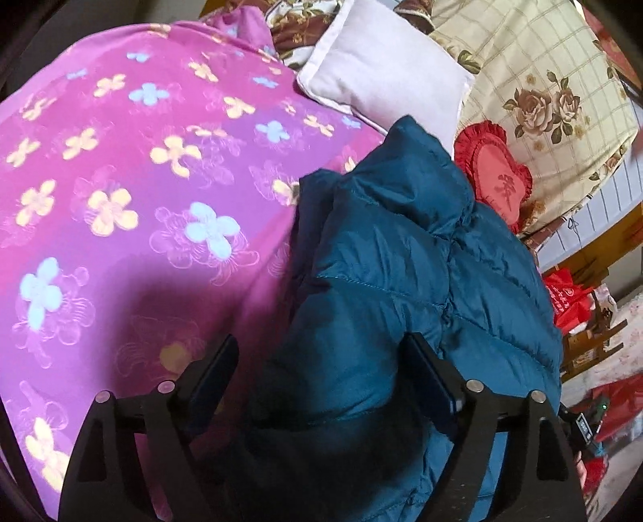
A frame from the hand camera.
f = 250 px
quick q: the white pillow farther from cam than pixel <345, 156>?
Yes
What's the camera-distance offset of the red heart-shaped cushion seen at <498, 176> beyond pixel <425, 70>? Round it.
I'd say 0.27 m.
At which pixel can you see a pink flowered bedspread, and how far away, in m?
<120, 180>, 0.12 m
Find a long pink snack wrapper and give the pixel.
I can't spot any long pink snack wrapper.
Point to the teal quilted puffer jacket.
<394, 260>
